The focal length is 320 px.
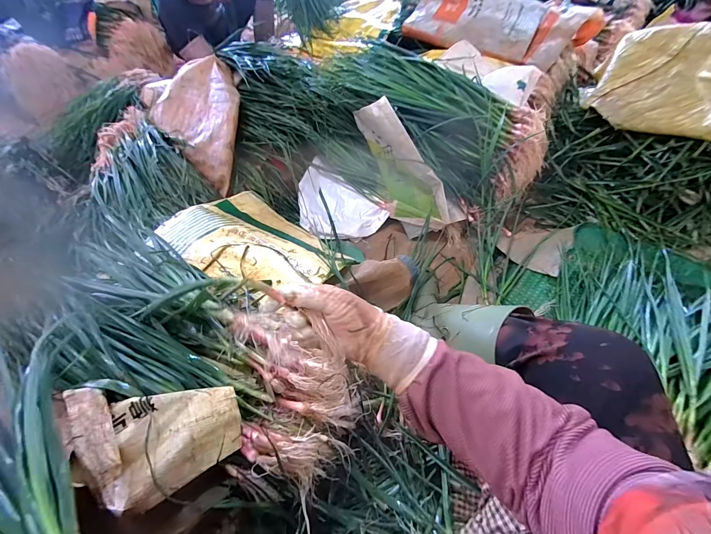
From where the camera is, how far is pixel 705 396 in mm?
564

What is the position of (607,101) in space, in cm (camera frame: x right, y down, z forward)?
(66.7, -43.7, 83.6)

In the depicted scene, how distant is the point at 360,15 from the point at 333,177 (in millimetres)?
848

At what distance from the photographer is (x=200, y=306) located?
0.451 m

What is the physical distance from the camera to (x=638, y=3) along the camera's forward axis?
1.410 metres

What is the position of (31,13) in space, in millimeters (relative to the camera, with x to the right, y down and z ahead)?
(-1705, -1334, 1662)

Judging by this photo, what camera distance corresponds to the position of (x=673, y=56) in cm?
79.0

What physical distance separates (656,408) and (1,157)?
1768 millimetres

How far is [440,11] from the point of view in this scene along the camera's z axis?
1.086 metres

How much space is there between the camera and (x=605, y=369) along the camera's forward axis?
35.1 centimetres

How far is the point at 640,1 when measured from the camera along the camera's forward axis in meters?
1.410

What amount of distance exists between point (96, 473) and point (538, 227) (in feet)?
3.465

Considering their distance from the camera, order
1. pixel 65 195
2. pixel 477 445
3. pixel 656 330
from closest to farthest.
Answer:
pixel 477 445, pixel 656 330, pixel 65 195

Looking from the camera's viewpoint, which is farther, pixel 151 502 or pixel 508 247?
pixel 508 247

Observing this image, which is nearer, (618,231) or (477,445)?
(477,445)

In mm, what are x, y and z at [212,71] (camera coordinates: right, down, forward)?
(-416, -569, 921)

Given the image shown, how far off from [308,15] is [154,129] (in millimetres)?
805

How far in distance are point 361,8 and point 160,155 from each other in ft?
3.568

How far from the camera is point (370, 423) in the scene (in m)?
0.546

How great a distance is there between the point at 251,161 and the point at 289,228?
0.246m

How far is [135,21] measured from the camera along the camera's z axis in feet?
5.539

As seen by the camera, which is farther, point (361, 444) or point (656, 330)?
point (656, 330)

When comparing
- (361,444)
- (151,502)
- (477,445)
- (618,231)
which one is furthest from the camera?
(618,231)
